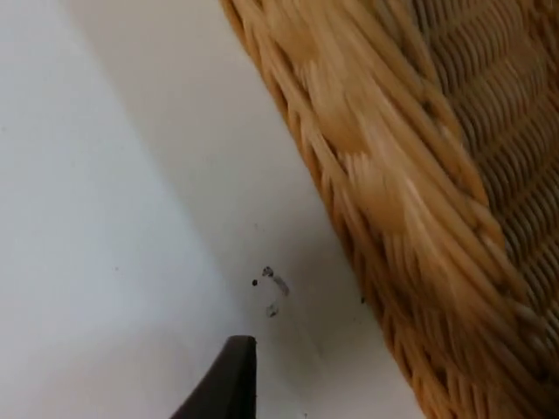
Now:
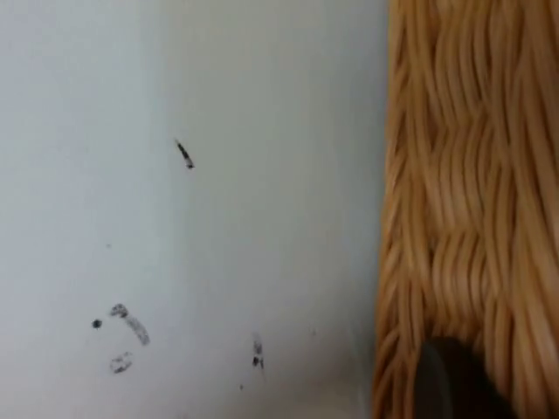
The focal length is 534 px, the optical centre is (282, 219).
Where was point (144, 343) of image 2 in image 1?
[286, 293]
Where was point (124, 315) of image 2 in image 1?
[270, 274]
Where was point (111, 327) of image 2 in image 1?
[263, 284]
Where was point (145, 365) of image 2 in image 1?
[289, 309]
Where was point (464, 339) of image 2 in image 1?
moved
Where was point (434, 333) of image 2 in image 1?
moved
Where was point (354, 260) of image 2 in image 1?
hidden
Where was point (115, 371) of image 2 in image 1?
[270, 316]
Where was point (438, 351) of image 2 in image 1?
on the gripper
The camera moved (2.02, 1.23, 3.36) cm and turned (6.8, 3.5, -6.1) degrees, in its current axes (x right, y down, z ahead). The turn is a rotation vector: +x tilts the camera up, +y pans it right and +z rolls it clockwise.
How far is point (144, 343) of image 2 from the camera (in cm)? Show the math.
Match in image 1: (286, 293)
Lens distortion: small
Without the rotation = (286, 293) rotated by (-6.8, -3.5, 6.1) degrees = (242, 357)
Shift in x = 242 - 144 = 98 px
Pixels from centre = 242 - 282 = -40 px
Depth = (focal length * move right - pixels from centre * move ahead) / shift = (534 * 2.02 - (-40) * 3.36) / 98 = (1078.68 - (-134.4)) / 98 = 1213.08 / 98 = 12.4 cm
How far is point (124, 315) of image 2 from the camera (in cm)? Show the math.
Match in image 1: (270, 274)
Lens distortion: small
Without the rotation = (270, 274) rotated by (-6.8, -3.5, 6.1) degrees = (227, 336)
Shift in x = 227 - 124 = 103 px
Pixels from centre = 227 - 282 = -55 px
Depth = (focal length * move right - pixels from centre * move ahead) / shift = (534 * 2.02 - (-55) * 3.36) / 103 = (1078.68 - (-184.8)) / 103 = 1263.48 / 103 = 12.3 cm
